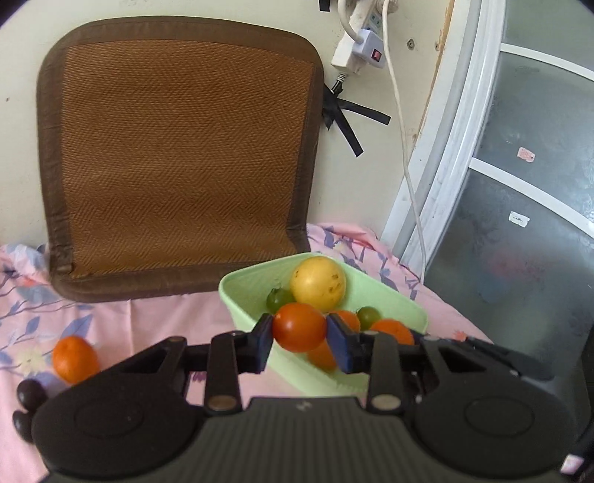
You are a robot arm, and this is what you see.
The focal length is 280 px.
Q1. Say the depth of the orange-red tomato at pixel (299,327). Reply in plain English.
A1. 5.7 inches from the camera.

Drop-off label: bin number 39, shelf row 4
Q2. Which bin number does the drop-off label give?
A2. The label gives bin number 39.

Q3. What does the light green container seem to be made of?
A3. It seems to be made of plastic.

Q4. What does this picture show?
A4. A black gripper holds a round orange-red fruit in front of a light green basket of produce on a pink floral cloth, with a brown woven panel behind.

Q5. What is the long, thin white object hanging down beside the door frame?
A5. An electrical cable

